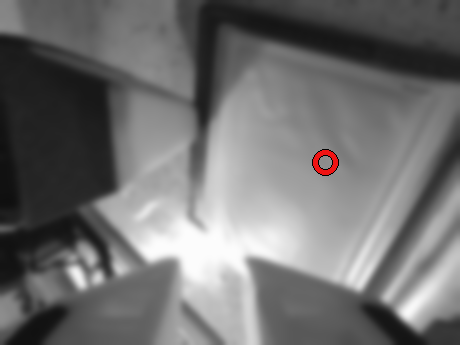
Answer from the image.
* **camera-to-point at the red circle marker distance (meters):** 0.087
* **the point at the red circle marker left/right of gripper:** right
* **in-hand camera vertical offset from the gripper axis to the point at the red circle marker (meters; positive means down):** -0.032
